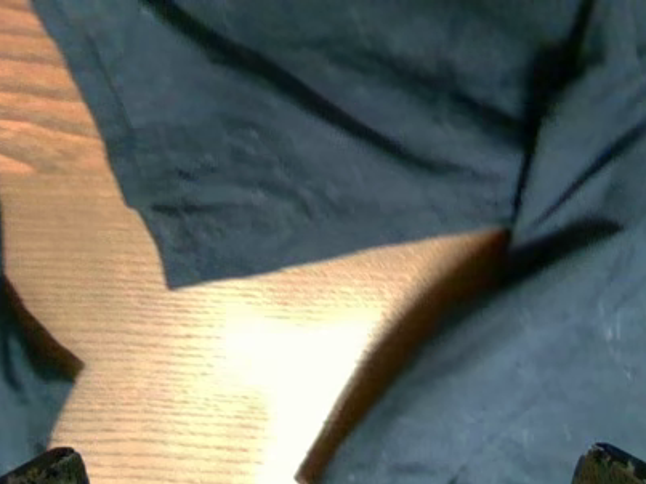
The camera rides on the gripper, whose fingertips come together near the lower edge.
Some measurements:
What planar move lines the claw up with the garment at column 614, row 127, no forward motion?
Translate 4.9 in to the right and 1.4 in up.

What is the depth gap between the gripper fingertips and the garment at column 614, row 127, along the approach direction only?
About 6.5 in along the axis.

